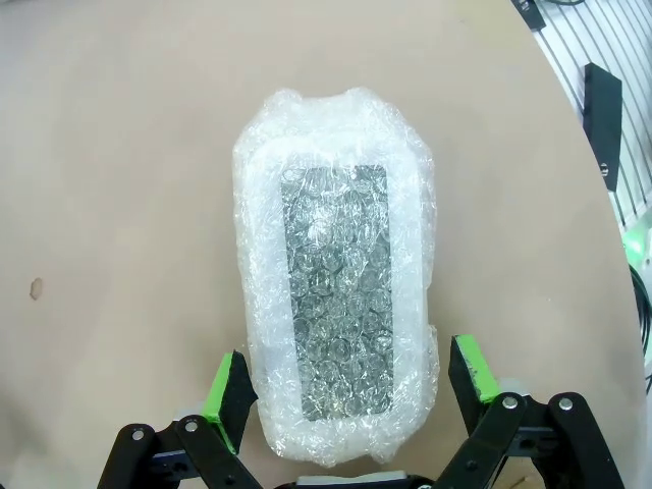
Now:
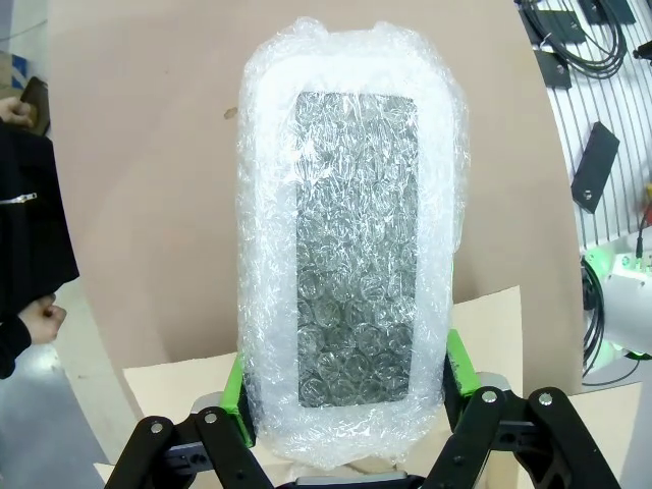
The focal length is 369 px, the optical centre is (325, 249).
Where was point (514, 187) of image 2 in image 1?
[535, 249]
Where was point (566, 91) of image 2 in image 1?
[538, 31]
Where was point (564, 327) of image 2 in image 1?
[623, 389]
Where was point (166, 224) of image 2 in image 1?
[51, 451]
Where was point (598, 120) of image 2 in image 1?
[588, 60]
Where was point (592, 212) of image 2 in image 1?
[613, 190]
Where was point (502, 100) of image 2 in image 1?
[479, 96]
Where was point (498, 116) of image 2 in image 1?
[480, 131]
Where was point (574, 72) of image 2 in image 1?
[540, 3]
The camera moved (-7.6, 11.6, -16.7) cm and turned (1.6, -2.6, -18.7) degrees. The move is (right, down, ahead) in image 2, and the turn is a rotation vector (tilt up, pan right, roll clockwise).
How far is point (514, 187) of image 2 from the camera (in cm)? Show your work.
Match in image 1: (535, 249)
Lens distortion: too large to triangulate
Depth by eye ≈ 36.5 cm
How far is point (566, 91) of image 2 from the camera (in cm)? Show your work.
Match in image 1: (538, 31)
Lens distortion: too large to triangulate
Depth by eye ≈ 48.2 cm
